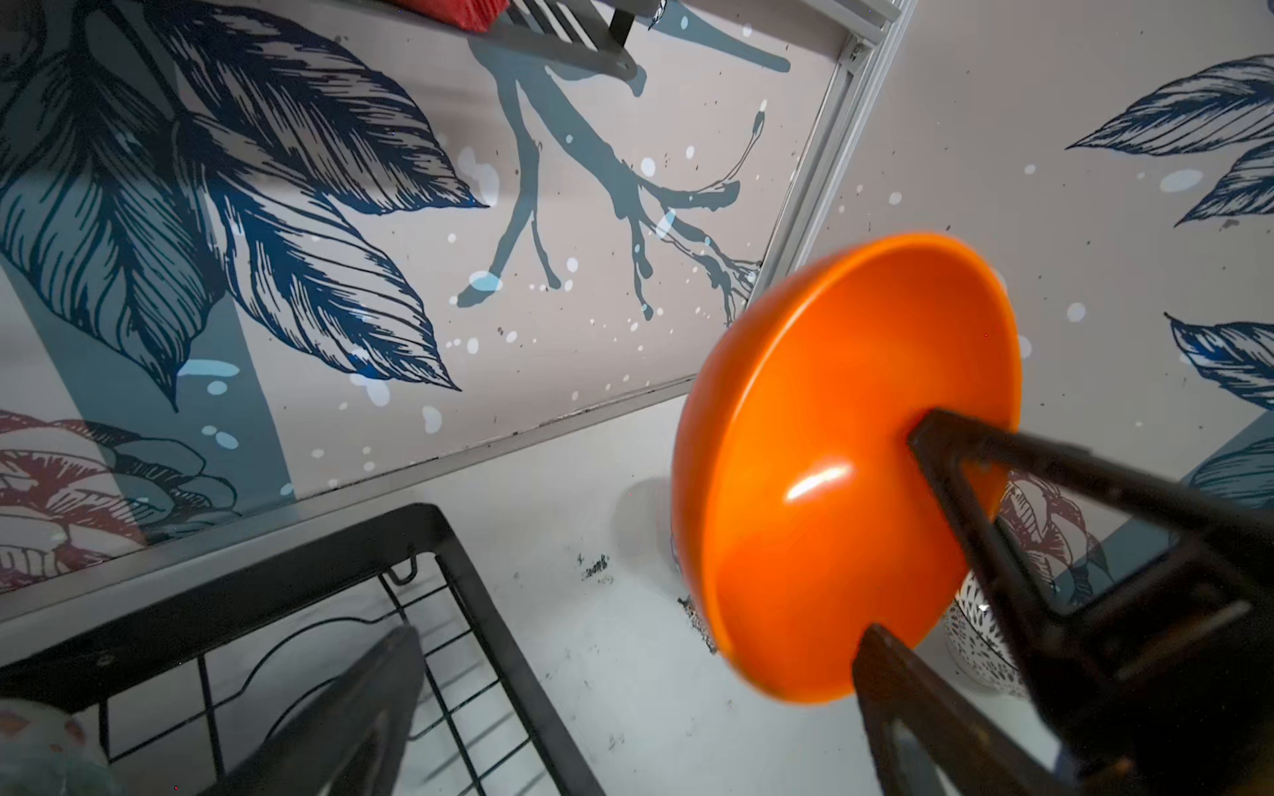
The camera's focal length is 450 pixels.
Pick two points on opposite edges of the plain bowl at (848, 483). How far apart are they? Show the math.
Real size: about 10.6 cm
Opposite edges: (755, 689), (915, 233)
Size in pixels = sqrt((915 - 755)^2 + (689 - 233)^2) = 483 px
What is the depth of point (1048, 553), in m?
0.47
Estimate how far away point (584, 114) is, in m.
0.37
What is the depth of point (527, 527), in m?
0.38
